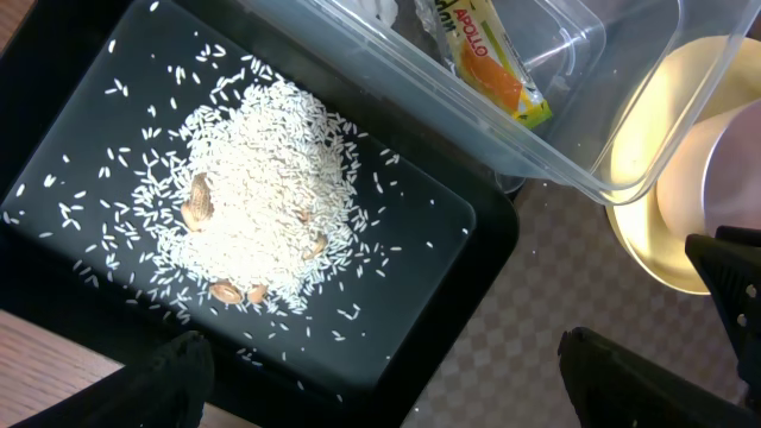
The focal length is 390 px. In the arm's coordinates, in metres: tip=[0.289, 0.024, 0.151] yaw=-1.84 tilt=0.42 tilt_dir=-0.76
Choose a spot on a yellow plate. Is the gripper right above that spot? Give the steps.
Yellow plate: pixel (651, 244)
Spot straight below the gripper: (331, 245)
Error right in the picture ≈ 0.240 m
Error up in the picture ≈ -0.003 m
Picture right, in the arm's axes = (cos(yaw), sin(yaw)) = (cos(-1.84), sin(-1.84)) = (-0.266, -0.964)
Picture up, in the arm's axes = (-sin(yaw), cos(yaw)) = (0.964, -0.266)
Move = error right · picture right + error up · picture up = 0.240 · (-0.266, -0.964) + (-0.003) · (0.964, -0.266) = (-0.067, -0.231) m
New position = tip + move = (0.289, 0.024) + (-0.067, -0.231) = (0.222, -0.207) m
Distance to move = √((-0.067)² + (-0.231)²) = 0.241 m
Lined up (within 0.02 m)? 0.241 ≥ 0.02, so no
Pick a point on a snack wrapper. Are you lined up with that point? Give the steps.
Snack wrapper: pixel (477, 46)
Spot straight below the gripper: (331, 245)
Error right in the picture ≈ 0.089 m
Error up in the picture ≈ 0.126 m
Picture right, in the arm's axes = (cos(yaw), sin(yaw)) = (cos(-1.84), sin(-1.84)) = (-0.266, -0.964)
Picture up, in the arm's axes = (-sin(yaw), cos(yaw)) = (0.964, -0.266)
Move = error right · picture right + error up · picture up = 0.089 · (-0.266, -0.964) + 0.126 · (0.964, -0.266) = (0.098, -0.119) m
New position = tip + move = (0.289, 0.024) + (0.098, -0.119) = (0.387, -0.095) m
Distance to move = √(0.098² + (-0.119)²) = 0.154 m
Lined up (within 0.02 m)? 0.154 ≥ 0.02, so no
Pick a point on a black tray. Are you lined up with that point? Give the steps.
Black tray: pixel (376, 367)
Spot straight below the gripper: (331, 245)
Error right in the picture ≈ 0.030 m
Error up in the picture ≈ -0.087 m
Picture right, in the arm's axes = (cos(yaw), sin(yaw)) = (cos(-1.84), sin(-1.84)) = (-0.266, -0.964)
Picture up, in the arm's axes = (-sin(yaw), cos(yaw)) = (0.964, -0.266)
Move = error right · picture right + error up · picture up = 0.030 · (-0.266, -0.964) + (-0.087) · (0.964, -0.266) = (-0.092, -0.006) m
New position = tip + move = (0.289, 0.024) + (-0.092, -0.006) = (0.197, 0.018) m
Distance to move = √((-0.092)² + (-0.006)²) = 0.092 m
Lined up (within 0.02 m)? 0.092 ≥ 0.02, so no
